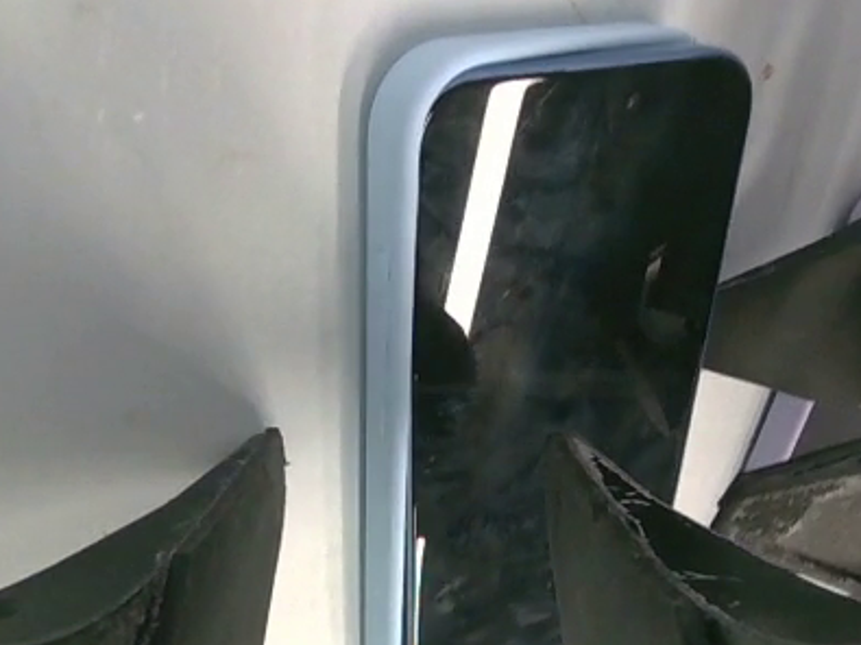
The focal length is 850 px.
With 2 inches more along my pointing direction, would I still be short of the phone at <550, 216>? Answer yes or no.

no

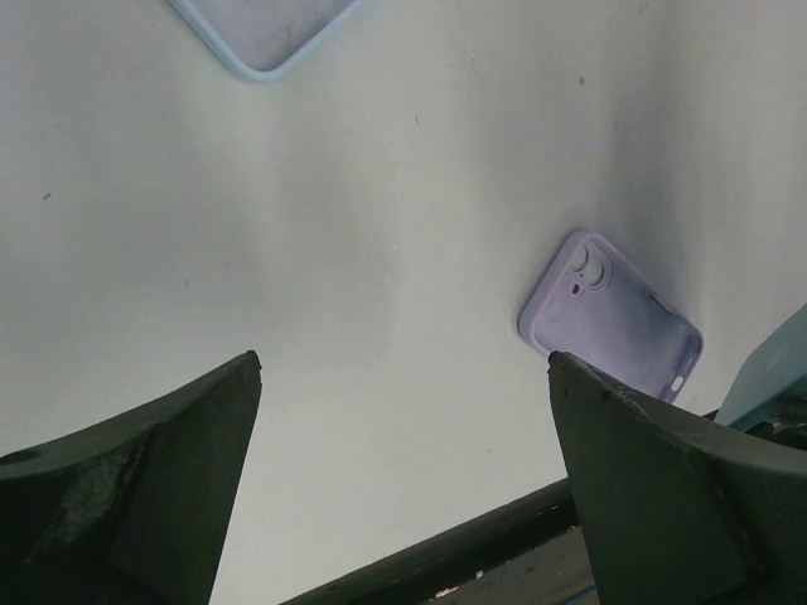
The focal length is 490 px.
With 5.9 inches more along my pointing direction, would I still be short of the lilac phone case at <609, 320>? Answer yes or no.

no

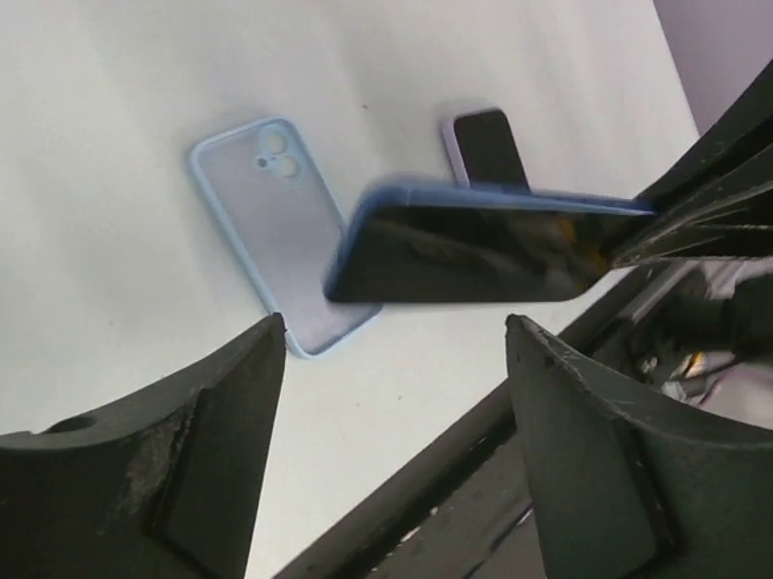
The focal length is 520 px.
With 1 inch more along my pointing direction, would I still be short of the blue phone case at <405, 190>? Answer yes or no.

yes

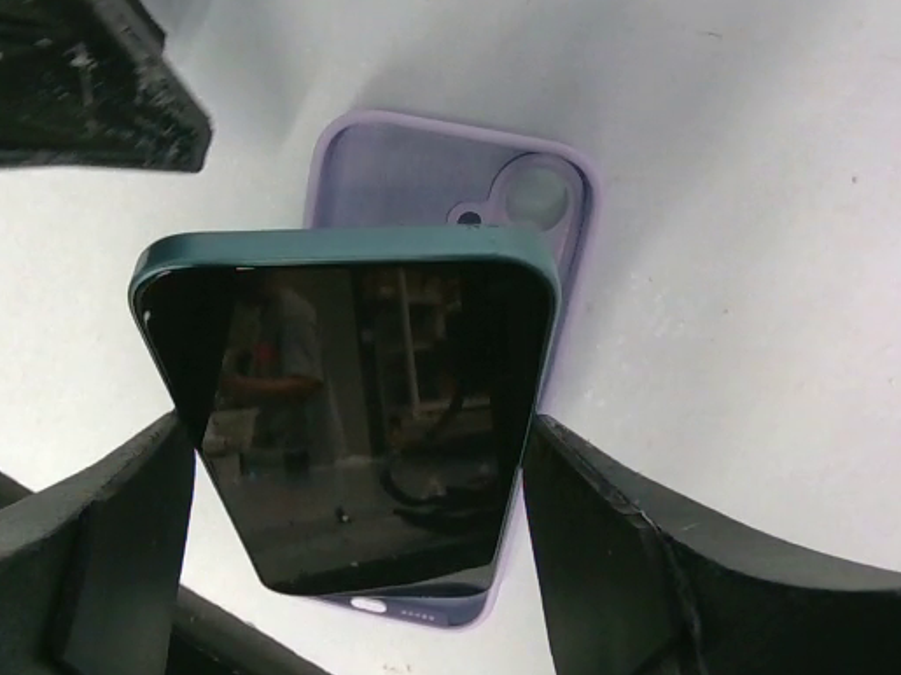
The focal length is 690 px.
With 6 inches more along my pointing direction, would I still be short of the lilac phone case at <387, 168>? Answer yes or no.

no

